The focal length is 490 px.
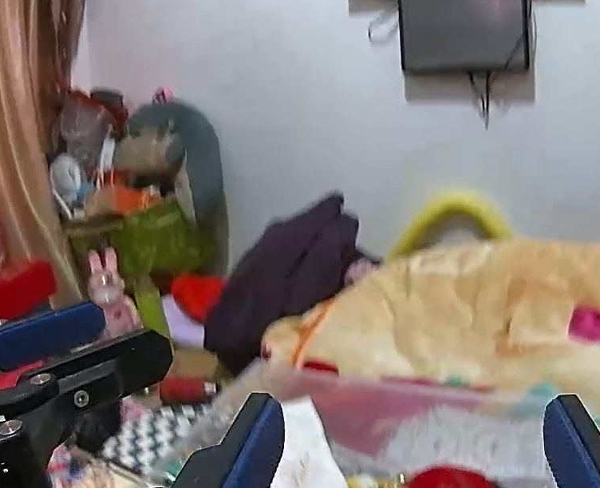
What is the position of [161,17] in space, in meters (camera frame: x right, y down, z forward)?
(-0.620, -0.941, 1.870)

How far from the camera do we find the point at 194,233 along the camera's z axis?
1.866 m

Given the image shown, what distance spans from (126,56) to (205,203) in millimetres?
833

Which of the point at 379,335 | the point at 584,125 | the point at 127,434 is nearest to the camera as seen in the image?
the point at 127,434

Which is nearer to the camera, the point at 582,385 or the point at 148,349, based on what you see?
the point at 148,349

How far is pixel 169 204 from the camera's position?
1.778m

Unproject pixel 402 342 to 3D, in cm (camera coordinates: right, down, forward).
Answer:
(16.4, 15.9, 77.8)

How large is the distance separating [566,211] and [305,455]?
144.4 cm

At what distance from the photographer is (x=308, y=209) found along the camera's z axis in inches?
45.98

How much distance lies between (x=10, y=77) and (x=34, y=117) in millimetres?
202

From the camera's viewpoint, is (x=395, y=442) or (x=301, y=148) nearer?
(x=395, y=442)

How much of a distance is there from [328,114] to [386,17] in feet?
1.280

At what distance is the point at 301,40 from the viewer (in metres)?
1.643

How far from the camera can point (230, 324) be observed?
97.2 centimetres

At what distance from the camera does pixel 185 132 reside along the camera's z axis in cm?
182.3

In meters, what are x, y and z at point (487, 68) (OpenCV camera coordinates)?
(0.530, -0.534, 1.327)

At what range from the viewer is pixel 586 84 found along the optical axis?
49.54 inches

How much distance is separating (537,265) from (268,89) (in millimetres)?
1267

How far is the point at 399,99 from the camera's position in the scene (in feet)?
5.101

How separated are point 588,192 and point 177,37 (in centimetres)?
165.1

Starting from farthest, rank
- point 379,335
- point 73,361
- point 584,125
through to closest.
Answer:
point 584,125 → point 379,335 → point 73,361

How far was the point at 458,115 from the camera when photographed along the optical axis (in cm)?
148.1
